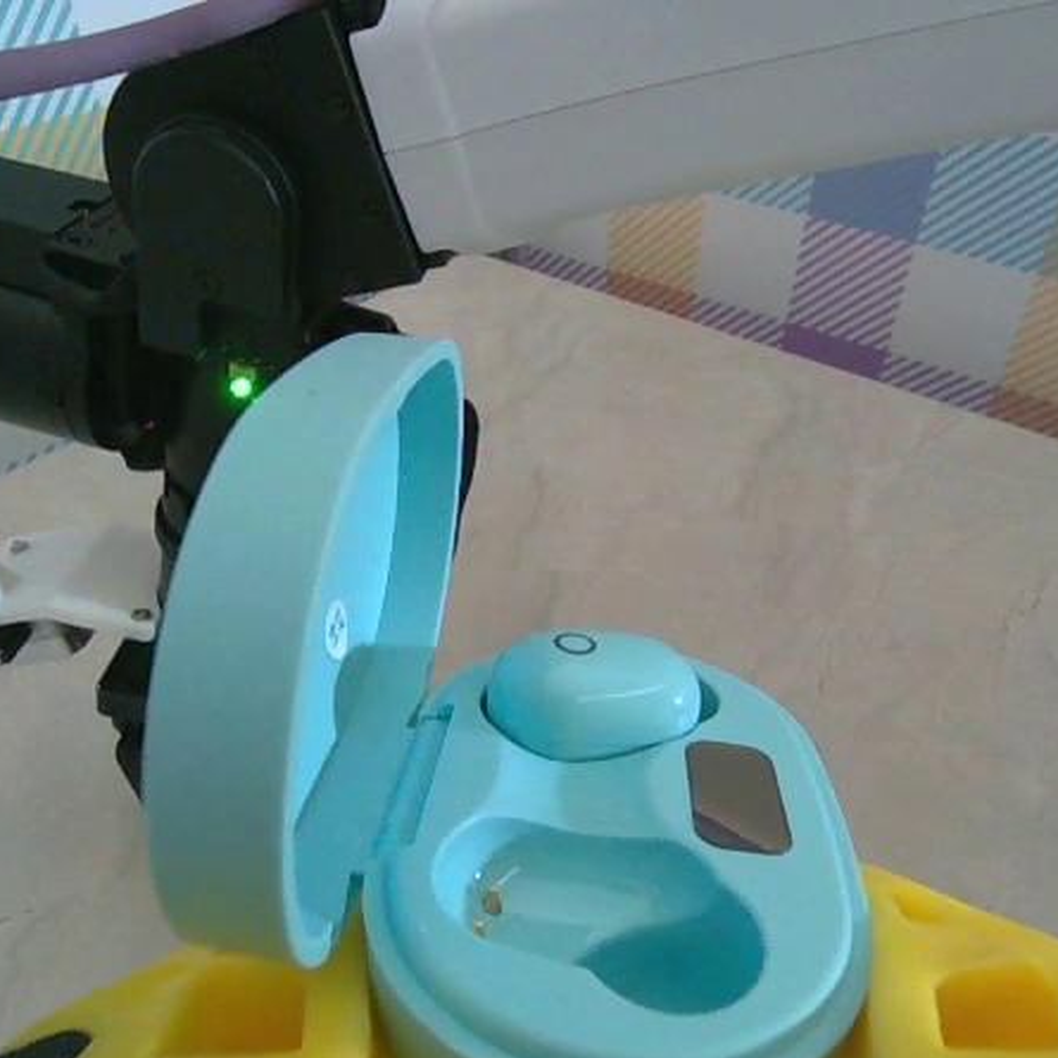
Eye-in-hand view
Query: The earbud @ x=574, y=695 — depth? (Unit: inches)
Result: It's 3.4 inches away.
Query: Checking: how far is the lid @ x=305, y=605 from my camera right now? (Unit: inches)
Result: The camera is 2.1 inches from the lid @ x=305, y=605.
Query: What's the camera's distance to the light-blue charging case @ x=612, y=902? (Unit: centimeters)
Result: Maybe 7.4 centimeters.
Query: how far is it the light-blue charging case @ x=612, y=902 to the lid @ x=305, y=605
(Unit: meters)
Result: About 0.036 meters, straight-line.
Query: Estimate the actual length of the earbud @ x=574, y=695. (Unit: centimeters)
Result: About 2.1 centimeters, I think.
